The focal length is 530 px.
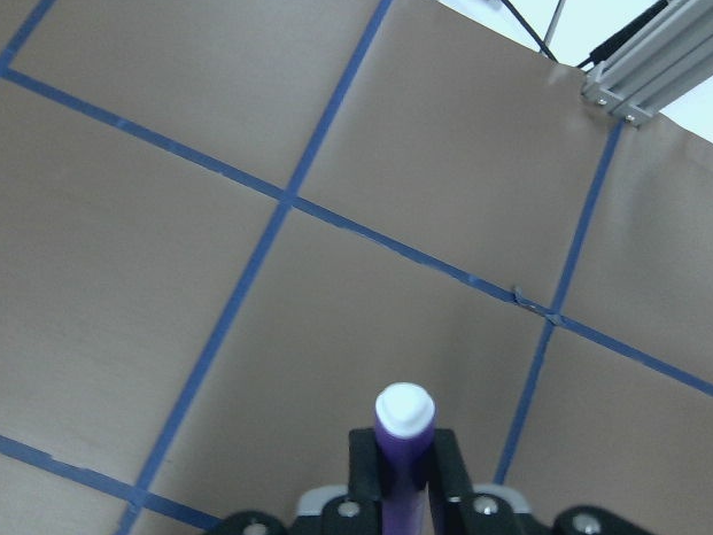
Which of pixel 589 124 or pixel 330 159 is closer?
pixel 330 159

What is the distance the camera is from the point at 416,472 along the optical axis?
0.136m

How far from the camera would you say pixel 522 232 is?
458 mm

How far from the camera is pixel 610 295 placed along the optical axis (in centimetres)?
45.9

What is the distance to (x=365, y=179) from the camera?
44.5cm

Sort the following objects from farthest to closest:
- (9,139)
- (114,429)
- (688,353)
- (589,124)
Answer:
1. (589,124)
2. (688,353)
3. (9,139)
4. (114,429)

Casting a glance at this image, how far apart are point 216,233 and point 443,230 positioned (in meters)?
0.185

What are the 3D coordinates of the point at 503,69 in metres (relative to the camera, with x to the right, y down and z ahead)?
(0.135, -0.183, 0.491)

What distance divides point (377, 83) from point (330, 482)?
33.0 cm

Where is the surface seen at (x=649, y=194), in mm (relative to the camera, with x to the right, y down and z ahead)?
(269, -67, 488)

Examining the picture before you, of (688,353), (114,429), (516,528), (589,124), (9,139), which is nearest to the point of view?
(516,528)

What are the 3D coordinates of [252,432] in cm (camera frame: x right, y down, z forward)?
(-7.6, 12.0, 38.7)

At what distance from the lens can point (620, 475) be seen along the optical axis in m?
0.425

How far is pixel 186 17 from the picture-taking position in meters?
0.450

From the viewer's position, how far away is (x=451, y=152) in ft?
1.522

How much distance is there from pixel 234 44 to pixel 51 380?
301 mm

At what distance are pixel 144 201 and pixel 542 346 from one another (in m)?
0.338

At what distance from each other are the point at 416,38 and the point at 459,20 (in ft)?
0.162

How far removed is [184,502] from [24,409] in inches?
5.00

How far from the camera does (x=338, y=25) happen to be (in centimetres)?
47.4

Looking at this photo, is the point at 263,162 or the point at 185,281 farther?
the point at 263,162

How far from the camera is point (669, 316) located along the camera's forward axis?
1.523 ft

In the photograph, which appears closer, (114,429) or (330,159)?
(114,429)
